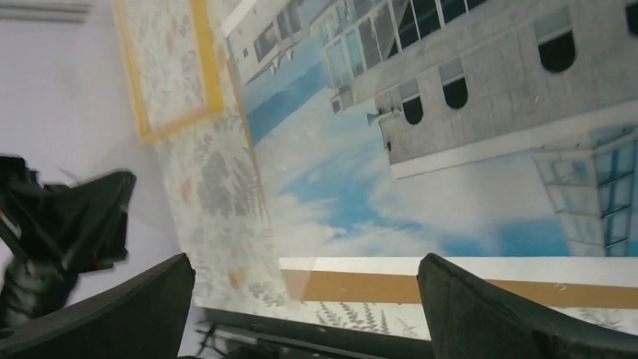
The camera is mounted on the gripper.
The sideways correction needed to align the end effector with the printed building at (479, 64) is 10.1 centimeters right.
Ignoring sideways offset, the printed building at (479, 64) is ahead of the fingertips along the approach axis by 13.1 centimeters.
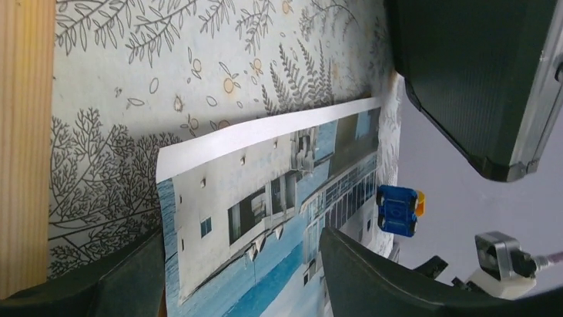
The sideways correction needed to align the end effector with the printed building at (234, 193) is 0.7 centimeters left.
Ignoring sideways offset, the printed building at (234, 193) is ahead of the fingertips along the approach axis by 3.8 centimeters.
